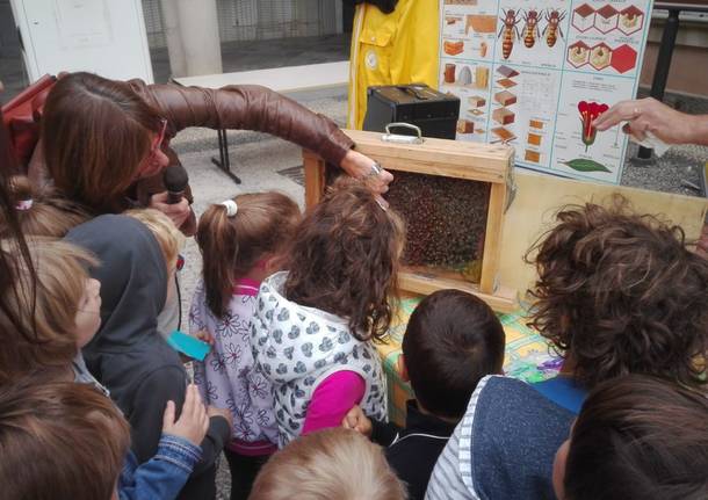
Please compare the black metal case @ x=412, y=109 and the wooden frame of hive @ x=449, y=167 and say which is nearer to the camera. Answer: the wooden frame of hive
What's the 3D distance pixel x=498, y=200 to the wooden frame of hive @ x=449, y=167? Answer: about 0.16 m
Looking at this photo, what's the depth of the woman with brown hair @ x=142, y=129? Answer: about 2.24 m
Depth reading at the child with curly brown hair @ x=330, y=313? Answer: about 2.04 m
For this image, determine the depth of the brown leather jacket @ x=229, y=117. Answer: about 2.84 m
